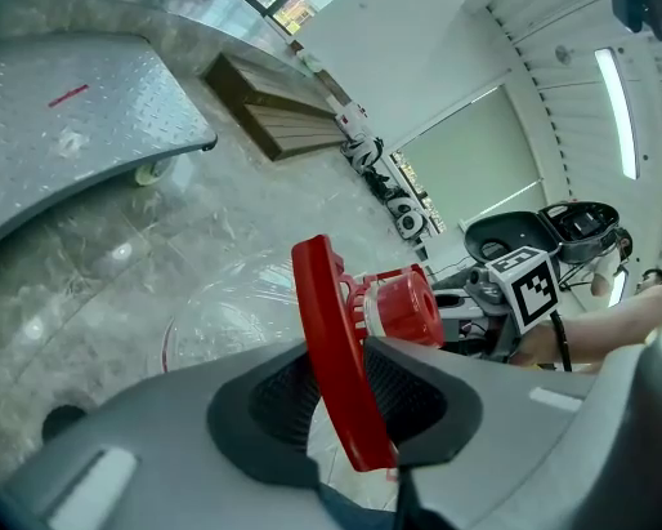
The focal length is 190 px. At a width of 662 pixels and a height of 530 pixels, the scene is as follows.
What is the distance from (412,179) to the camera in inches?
110.02

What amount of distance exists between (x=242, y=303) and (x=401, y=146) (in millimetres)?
2958

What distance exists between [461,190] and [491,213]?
2.417 feet

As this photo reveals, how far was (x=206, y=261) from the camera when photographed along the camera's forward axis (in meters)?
0.524

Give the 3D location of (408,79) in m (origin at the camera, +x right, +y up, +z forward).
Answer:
(1.027, 2.493, 1.818)

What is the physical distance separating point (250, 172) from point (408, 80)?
2.700 meters

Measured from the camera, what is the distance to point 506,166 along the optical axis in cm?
215.7

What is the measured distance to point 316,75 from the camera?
6.472ft

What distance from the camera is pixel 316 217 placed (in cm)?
107.3

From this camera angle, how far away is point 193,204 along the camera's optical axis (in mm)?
545

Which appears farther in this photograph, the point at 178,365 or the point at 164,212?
the point at 164,212

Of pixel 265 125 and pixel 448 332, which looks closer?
pixel 448 332

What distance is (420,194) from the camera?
289.7 centimetres

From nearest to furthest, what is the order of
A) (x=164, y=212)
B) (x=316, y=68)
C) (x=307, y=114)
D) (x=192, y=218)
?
(x=164, y=212) → (x=192, y=218) → (x=307, y=114) → (x=316, y=68)

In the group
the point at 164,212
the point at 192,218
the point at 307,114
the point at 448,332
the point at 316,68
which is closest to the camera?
the point at 448,332

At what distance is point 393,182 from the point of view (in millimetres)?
2724

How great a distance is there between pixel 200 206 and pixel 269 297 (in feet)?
1.242

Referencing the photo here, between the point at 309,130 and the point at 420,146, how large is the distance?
2013 millimetres

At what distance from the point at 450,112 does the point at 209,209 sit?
316.3 centimetres

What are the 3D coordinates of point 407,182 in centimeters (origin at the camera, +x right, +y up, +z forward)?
(124.3, 133.4, 283.7)

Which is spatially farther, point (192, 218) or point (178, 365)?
point (192, 218)

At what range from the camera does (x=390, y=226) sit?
2.330 meters

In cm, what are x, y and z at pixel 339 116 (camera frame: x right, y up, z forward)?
(8.9, 200.9, 220.3)
